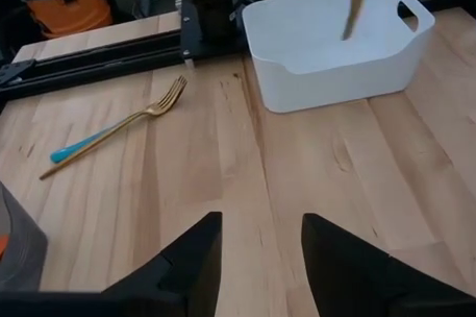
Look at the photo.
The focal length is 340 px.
**Suppose someone exchanges the positions of the gold fork @ x=157, y=108 and the gold utensil @ x=352, y=24; where would the gold utensil @ x=352, y=24 sit relative to the gold fork @ x=157, y=108 in the photo, left or right?**
left

**Suppose the gold fork @ x=157, y=108 is pushed on its left side, camera view. Does it slide toward the gold utensil @ x=352, y=24?**
yes

